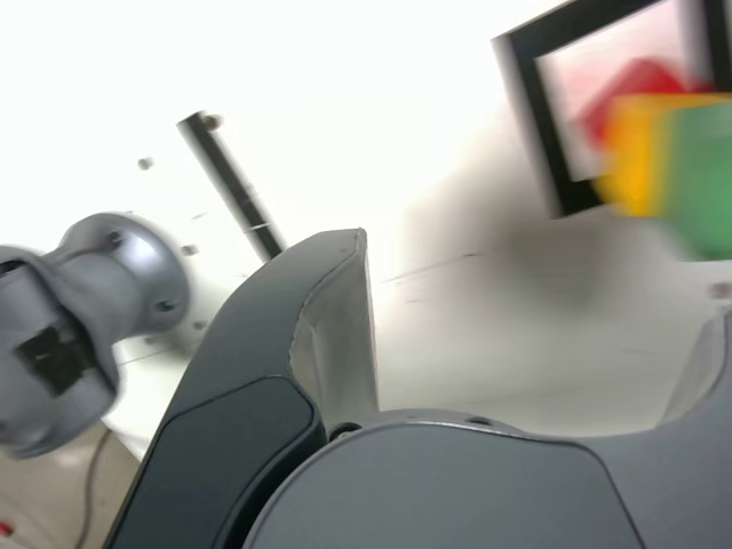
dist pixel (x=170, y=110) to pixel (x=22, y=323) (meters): 0.15
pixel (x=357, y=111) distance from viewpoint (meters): 0.26
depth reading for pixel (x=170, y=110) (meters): 0.28
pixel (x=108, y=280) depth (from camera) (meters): 0.31
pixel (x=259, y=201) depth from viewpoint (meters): 0.30
